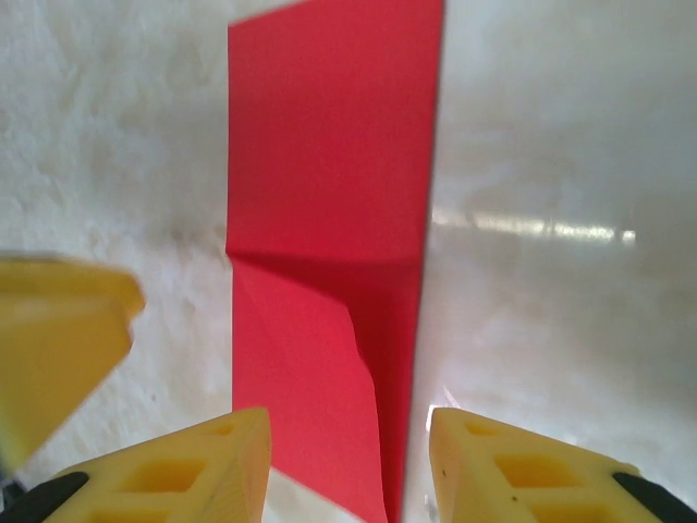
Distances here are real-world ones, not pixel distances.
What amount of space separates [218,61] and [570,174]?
153mm

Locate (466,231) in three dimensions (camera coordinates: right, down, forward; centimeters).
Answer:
(3.6, -1.0, 12.9)

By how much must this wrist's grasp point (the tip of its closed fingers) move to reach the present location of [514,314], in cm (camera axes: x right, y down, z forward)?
(4.7, -2.1, 3.0)

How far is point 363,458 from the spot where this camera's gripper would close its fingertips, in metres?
0.08

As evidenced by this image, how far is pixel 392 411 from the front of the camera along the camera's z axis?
15.1cm

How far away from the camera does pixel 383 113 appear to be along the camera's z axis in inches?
5.59

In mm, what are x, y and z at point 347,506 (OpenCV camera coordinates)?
(0, 94, 167)

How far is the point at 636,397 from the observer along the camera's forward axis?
0.11m

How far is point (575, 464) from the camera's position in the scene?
0.215 feet

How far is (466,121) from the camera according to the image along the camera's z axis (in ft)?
0.41

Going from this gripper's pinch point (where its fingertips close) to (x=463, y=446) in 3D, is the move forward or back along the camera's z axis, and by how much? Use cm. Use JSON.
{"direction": "back", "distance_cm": 2.1}

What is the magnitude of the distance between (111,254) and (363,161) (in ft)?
0.62

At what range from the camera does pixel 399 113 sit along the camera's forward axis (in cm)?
13.9

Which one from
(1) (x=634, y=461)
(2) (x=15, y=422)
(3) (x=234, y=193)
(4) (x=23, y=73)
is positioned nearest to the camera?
(2) (x=15, y=422)

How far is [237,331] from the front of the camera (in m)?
0.20

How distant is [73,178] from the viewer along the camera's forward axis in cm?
28.0

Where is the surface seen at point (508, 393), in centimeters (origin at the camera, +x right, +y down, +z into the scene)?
(4.7, 3.8, 12.6)

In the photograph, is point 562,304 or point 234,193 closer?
point 562,304

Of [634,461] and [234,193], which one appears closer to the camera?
[634,461]

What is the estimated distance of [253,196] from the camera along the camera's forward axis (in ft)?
0.60

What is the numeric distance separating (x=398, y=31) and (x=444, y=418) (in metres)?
0.12

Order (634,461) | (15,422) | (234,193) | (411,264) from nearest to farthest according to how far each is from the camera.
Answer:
(15,422)
(634,461)
(411,264)
(234,193)

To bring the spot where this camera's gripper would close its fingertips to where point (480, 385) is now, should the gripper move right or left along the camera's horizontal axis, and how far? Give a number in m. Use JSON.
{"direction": "right", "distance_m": 0.040}

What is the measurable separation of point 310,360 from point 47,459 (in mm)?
331

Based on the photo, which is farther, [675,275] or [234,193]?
[234,193]

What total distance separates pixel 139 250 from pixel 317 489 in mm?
159
